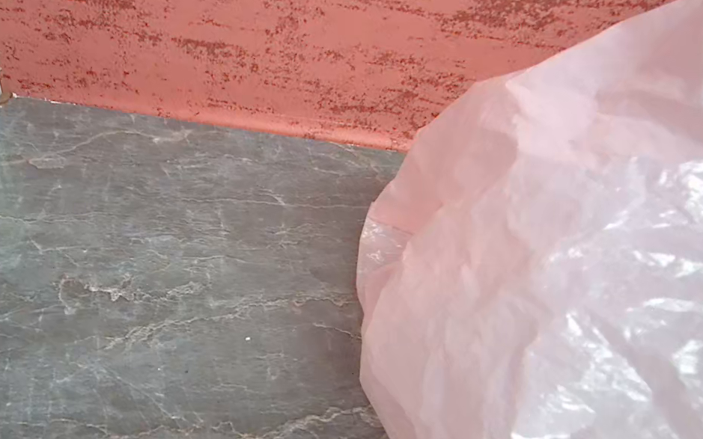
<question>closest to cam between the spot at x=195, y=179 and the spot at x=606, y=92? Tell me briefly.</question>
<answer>The spot at x=606, y=92, by the look of it.</answer>
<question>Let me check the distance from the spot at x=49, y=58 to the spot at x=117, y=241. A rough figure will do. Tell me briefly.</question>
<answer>roughly 23 centimeters</answer>
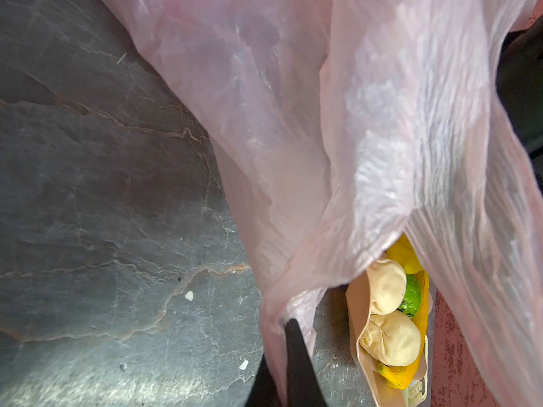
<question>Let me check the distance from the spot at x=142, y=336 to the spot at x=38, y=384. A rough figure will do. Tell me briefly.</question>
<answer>roughly 4 centimeters</answer>
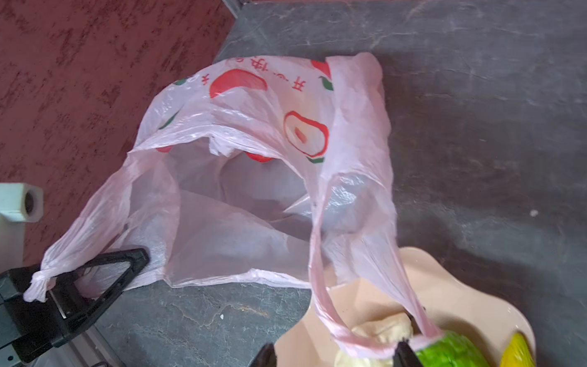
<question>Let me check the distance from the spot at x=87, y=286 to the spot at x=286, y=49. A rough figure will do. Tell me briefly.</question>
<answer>roughly 48 centimeters</answer>
